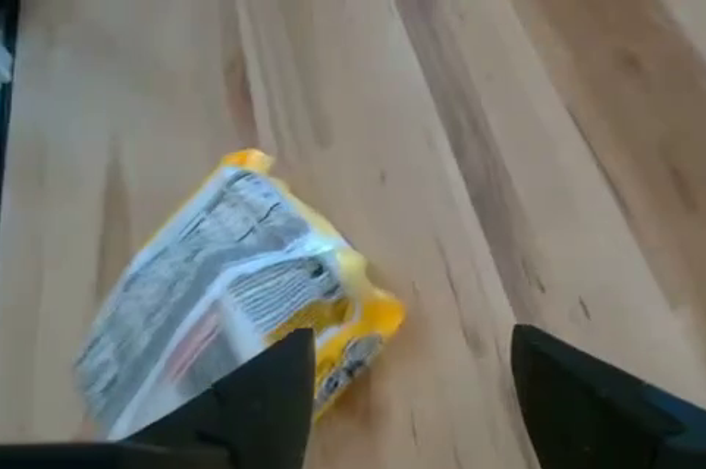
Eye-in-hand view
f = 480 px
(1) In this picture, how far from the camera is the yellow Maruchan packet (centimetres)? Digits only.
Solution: 18.2
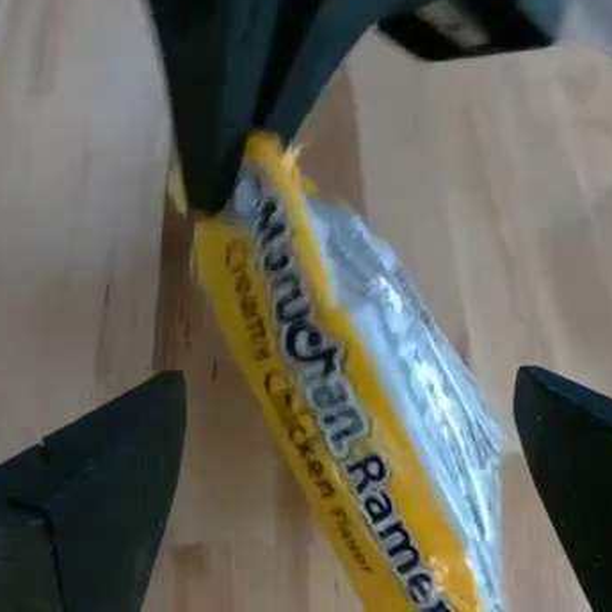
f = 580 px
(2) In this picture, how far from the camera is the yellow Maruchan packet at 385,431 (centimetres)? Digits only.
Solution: 11.4
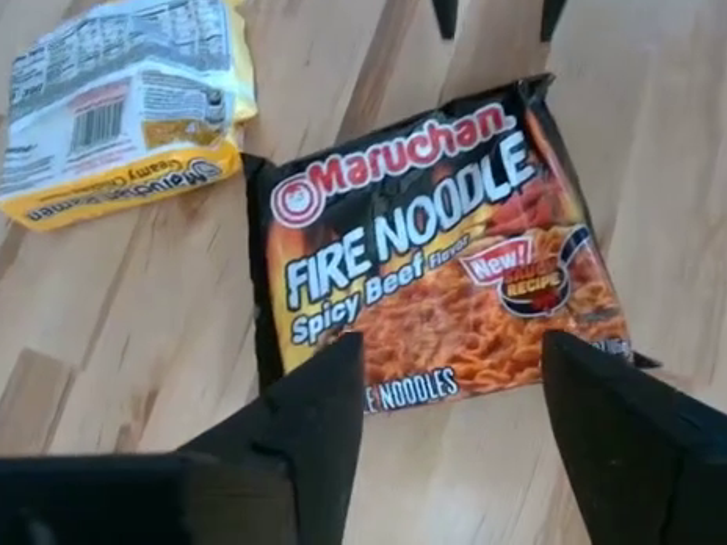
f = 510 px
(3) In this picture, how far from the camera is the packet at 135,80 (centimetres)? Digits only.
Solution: 23.8
